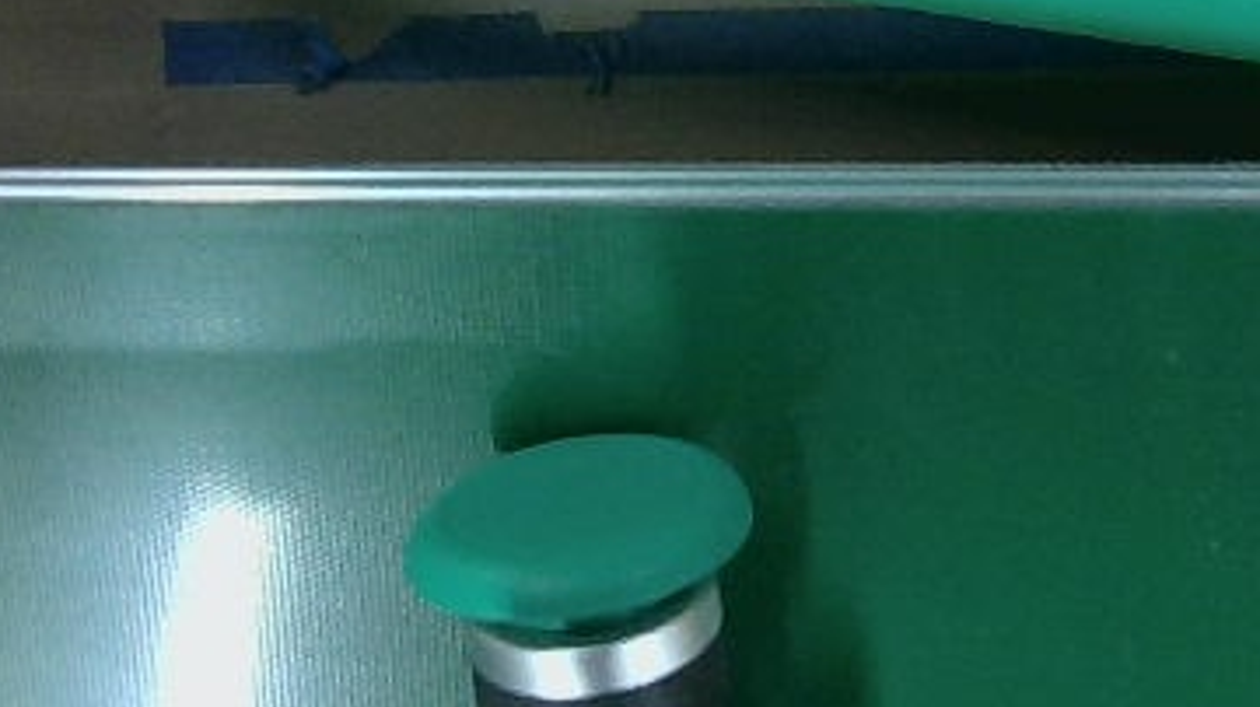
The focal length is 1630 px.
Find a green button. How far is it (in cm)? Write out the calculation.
Location: (565, 537)
Endpoints: (409, 562), (750, 505)
Apparent size = sqrt((750 - 409)^2 + (562 - 505)^2) = 346 px
True size ≈ 3.9 cm
Depth = focal length * true size / apparent size = 1630 * 3.9 / 346 = 18.4 cm
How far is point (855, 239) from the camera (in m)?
0.191
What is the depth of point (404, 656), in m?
0.205
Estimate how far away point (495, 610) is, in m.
0.175
